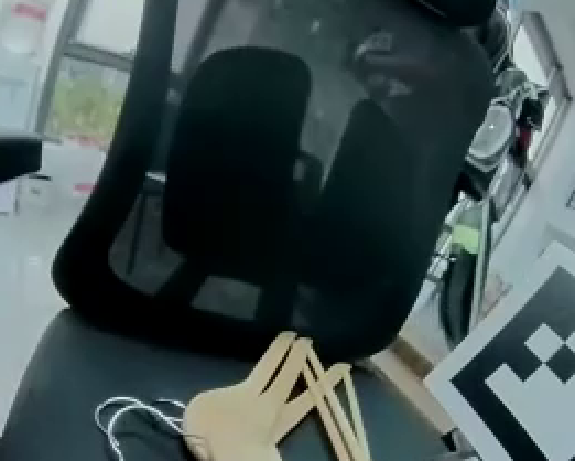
From the camera, how far is the spot at x=342, y=312? Report lengths in millimeters.
Answer:
467 mm
From the camera, how far is the spot at x=250, y=76? Report lengths in millimeters.
Answer:
378 mm
From the camera, how far is the spot at x=36, y=122? Report lengths in millimeters.
Answer:
2092 mm
From the camera, how far is the spot at x=210, y=387? Report lengths in millimeters.
Answer:
323 mm
From the camera, how far is the spot at x=157, y=212? Report lengths in millimeters.
Answer:
342 mm
From the camera, how far is the spot at x=426, y=263? Report lengths in millimeters.
Answer:
499 mm
